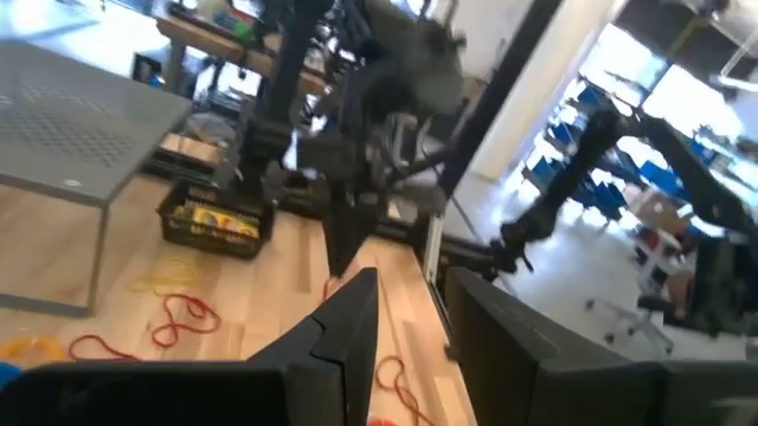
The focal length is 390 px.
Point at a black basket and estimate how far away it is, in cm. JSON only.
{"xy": [191, 195], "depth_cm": 60.7}
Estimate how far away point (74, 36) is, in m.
3.177
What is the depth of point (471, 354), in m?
0.086
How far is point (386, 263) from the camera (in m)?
0.739
